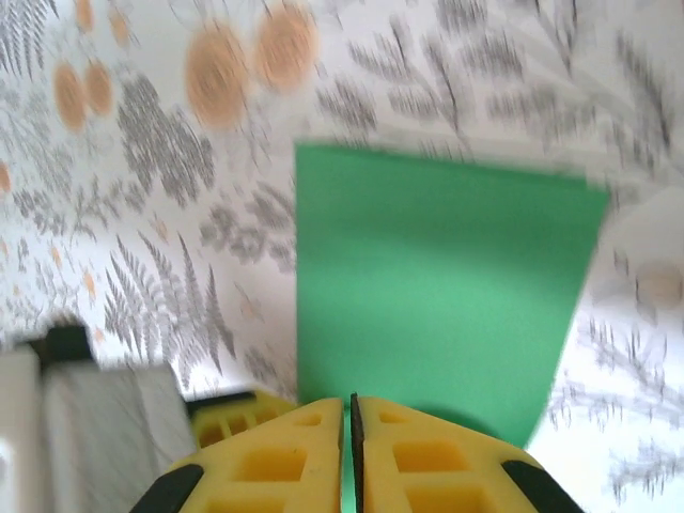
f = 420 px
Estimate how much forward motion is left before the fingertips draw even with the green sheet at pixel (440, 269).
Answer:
Close to 5.0 cm.
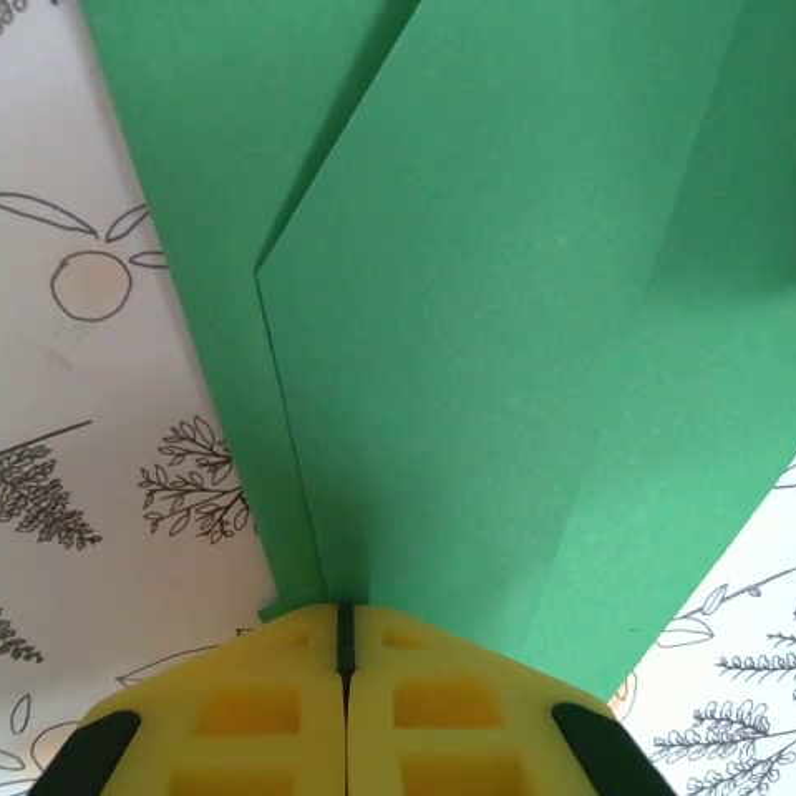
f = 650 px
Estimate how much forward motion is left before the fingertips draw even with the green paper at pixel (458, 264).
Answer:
Close to 0.6 cm.
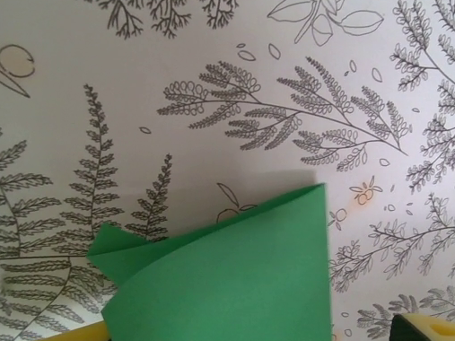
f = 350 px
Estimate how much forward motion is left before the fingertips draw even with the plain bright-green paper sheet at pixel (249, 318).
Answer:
Close to 1.3 cm.
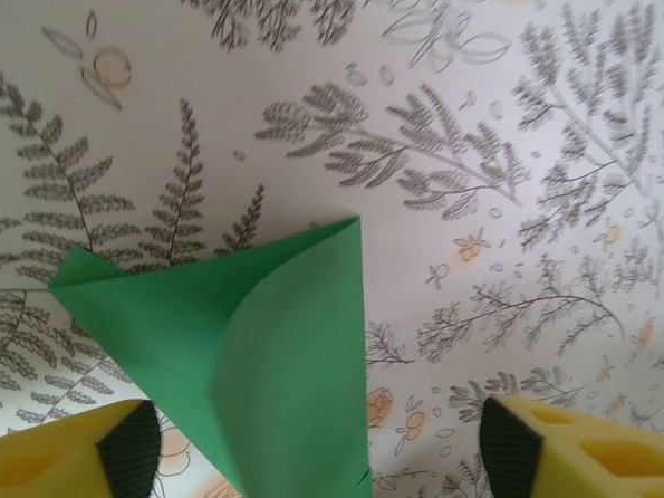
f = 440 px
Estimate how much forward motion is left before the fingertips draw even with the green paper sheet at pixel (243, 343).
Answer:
Close to 2.4 cm.
